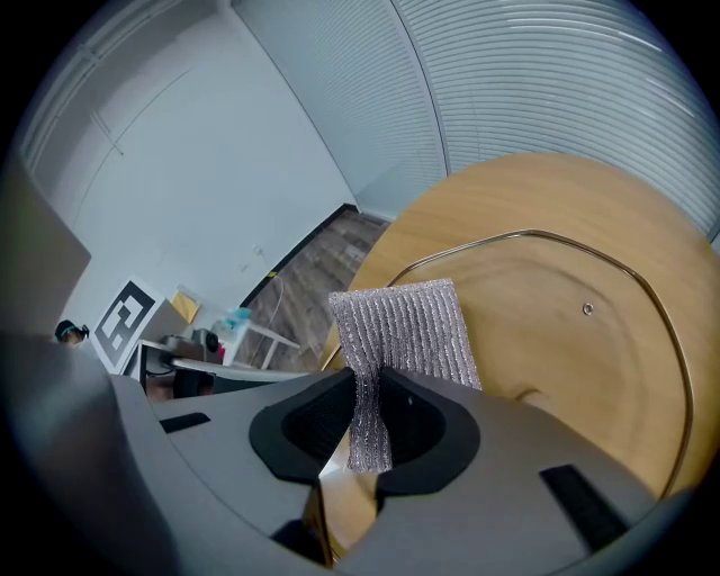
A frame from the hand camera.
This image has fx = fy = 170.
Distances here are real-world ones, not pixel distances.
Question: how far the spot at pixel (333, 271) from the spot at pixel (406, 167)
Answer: That's roughly 95.4cm.

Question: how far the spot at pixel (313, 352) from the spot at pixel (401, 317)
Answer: That's roughly 115.0cm.

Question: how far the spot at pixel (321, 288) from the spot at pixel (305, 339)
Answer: That's roughly 42.8cm.

